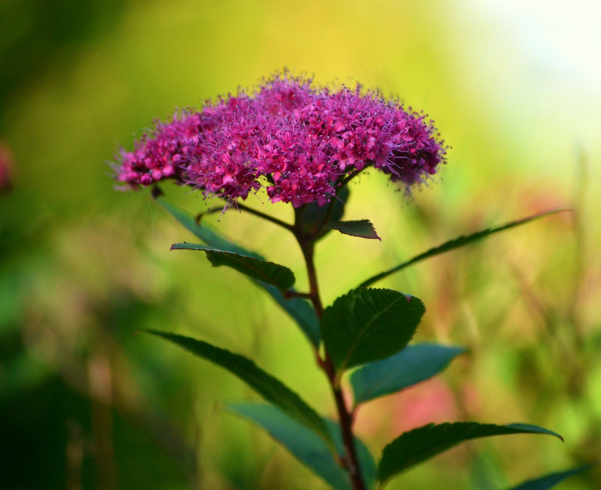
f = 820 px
how far away is the green leaf seen at (x=456, y=245) from the camera in this shot 162 millimeters
